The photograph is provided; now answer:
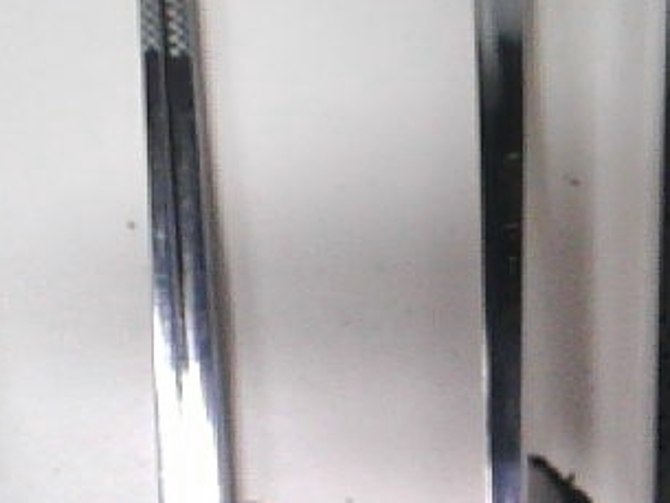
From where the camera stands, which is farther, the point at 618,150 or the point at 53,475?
the point at 53,475

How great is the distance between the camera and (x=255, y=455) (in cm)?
18.9

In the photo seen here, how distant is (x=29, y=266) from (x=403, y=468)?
73mm

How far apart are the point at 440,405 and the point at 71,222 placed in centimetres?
7.0

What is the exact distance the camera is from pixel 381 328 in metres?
0.184

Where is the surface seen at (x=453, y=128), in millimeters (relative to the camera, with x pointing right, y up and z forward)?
(20, 20, 178)

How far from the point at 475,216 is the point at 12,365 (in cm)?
8.4

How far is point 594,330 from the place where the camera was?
18.0 centimetres

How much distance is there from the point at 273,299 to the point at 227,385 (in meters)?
0.017

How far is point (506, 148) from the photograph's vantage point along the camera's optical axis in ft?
0.582

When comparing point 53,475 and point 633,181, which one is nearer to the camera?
point 633,181

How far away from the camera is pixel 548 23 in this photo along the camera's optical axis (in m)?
0.175

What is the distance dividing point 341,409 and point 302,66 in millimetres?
58

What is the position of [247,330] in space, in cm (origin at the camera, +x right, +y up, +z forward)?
(-1.5, -1.4, 18.7)

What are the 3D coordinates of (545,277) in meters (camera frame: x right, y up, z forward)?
(0.035, -0.004, 0.180)

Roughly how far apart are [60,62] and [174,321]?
0.154 ft

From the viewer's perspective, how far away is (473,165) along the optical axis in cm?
17.9

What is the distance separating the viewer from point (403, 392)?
185 millimetres

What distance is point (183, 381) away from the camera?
18.7cm

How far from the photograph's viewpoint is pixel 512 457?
0.603 ft
